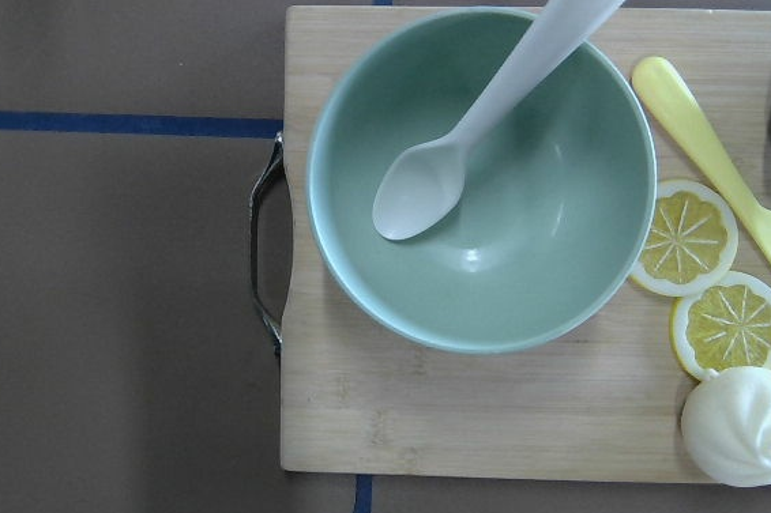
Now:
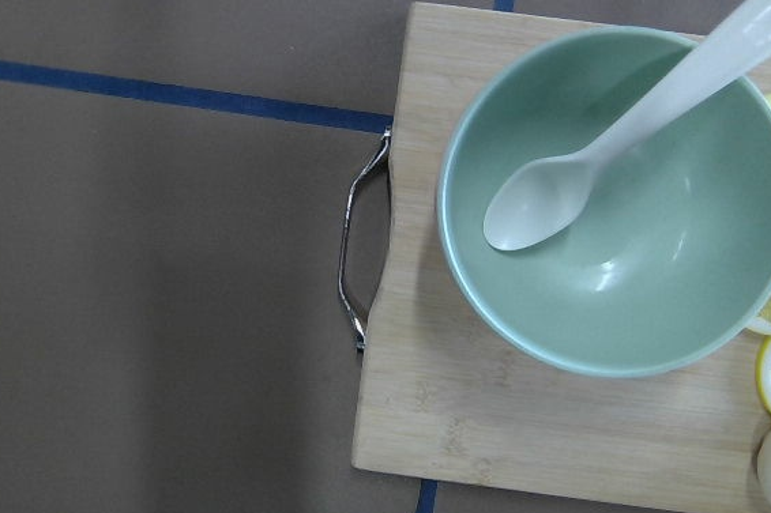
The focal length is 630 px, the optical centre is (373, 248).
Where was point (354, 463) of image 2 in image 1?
[283, 465]
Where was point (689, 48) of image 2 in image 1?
[531, 20]
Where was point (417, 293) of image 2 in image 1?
[325, 291]
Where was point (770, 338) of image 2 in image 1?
[679, 299]
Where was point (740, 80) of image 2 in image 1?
[584, 47]
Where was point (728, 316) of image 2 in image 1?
[602, 281]
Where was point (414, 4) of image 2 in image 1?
[290, 8]
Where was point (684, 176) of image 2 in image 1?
[560, 148]
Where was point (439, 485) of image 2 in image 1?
[374, 478]
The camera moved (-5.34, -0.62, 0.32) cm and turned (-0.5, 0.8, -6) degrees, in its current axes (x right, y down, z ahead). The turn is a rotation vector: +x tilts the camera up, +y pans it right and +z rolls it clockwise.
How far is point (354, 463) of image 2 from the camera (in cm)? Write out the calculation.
Same point in image 1: (283, 465)
Lens distortion: small
With the camera's turn undone = (283, 465) rotated by (0.5, -0.8, 6) degrees = (252, 448)
Disparity in x = 252 - 354 = -102 px
Pixels from centre = 252 - 373 = -121 px
Depth = (focal length * move right - pixels from centre * move ahead) / disparity = (630 * (-5.34) - (-121) * 0.32) / (-102) = (-3364.2 - (-38.72)) / (-102) = -3325.48 / (-102) = 32.6 cm
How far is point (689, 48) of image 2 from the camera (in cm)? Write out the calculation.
Same point in image 1: (531, 20)
Lens distortion: small
With the camera's turn undone = (531, 20) rotated by (0.5, -0.8, 6) degrees = (545, 32)
Disparity in x = 545 - 689 = -144 px
Pixels from centre = 545 - 373 = 172 px
Depth = (focal length * move right - pixels from centre * move ahead) / disparity = (630 * (-5.34) - 172 * 0.32) / (-144) = (-3364.2 - 55.04) / (-144) = -3419.24 / (-144) = 23.7 cm
